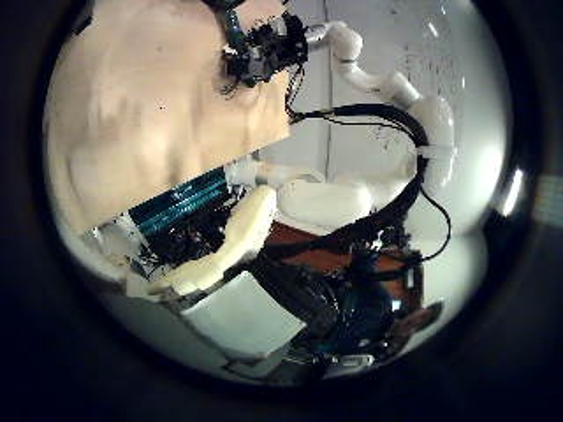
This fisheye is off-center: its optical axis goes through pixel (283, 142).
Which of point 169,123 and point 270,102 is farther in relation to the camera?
point 270,102

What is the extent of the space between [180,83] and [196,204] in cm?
35.0

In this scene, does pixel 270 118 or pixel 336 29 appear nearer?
pixel 336 29

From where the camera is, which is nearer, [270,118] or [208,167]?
[208,167]

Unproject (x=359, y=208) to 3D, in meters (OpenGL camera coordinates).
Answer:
(0.140, -0.121, -0.208)

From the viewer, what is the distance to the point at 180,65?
22.6 centimetres

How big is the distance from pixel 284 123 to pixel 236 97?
1.192 feet

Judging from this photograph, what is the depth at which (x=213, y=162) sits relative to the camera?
35.4 cm

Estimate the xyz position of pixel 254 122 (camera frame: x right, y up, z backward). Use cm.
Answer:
(-11.2, 7.8, -50.0)

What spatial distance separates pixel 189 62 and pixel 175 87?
0.235 ft

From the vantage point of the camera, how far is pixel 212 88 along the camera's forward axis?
31.9 cm

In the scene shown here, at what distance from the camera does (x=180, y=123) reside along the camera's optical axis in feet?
0.84

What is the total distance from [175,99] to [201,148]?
0.14m

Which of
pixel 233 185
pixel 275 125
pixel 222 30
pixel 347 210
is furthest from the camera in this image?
pixel 275 125

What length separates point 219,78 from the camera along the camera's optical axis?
331 mm

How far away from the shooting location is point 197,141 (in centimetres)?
30.4

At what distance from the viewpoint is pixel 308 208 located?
24.4 cm

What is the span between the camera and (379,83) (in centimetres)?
29.3

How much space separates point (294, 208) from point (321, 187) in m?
0.07

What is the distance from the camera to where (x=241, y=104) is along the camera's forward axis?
431 mm

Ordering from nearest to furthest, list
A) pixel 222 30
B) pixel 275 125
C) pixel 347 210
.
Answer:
1. pixel 347 210
2. pixel 222 30
3. pixel 275 125

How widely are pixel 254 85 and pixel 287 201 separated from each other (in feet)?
1.18

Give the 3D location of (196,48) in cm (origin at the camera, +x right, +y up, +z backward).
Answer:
(-21.8, 23.5, -24.7)
